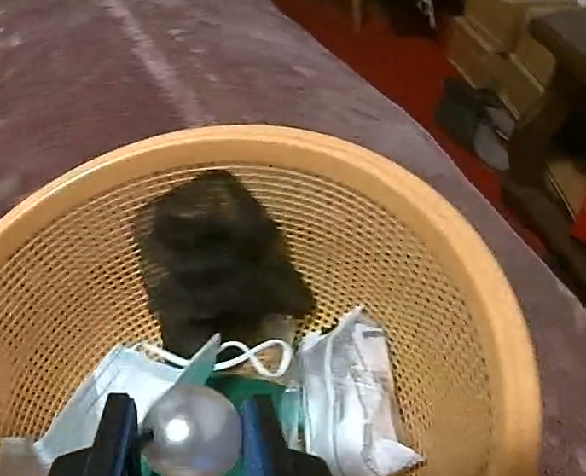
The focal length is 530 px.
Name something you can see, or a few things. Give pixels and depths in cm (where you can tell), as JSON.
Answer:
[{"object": "crinkled white printed packet", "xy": [351, 394], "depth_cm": 21.6}, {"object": "pearl bead", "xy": [194, 424], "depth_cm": 10.8}, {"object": "pale blue face mask", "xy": [121, 386]}]

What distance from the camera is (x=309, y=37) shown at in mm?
593

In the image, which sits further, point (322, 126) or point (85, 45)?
point (85, 45)

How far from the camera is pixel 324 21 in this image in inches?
63.53

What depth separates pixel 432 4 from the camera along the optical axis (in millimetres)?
1298

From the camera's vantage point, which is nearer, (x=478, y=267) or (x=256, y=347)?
(x=478, y=267)

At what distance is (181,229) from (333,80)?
0.31 metres

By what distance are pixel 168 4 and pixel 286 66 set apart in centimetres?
20.6

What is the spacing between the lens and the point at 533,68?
3.679 ft

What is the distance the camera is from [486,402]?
159mm

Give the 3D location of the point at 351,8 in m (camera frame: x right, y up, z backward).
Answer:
(0.215, 0.729, -1.573)

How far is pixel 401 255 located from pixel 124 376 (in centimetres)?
14.3

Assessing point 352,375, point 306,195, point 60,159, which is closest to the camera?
point 352,375

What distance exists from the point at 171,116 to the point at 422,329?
29.4 centimetres

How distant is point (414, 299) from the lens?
0.22m

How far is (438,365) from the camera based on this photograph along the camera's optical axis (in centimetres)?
20.2

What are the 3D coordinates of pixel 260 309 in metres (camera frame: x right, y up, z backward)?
(-0.016, -0.035, -0.260)

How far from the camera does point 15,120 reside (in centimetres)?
46.2
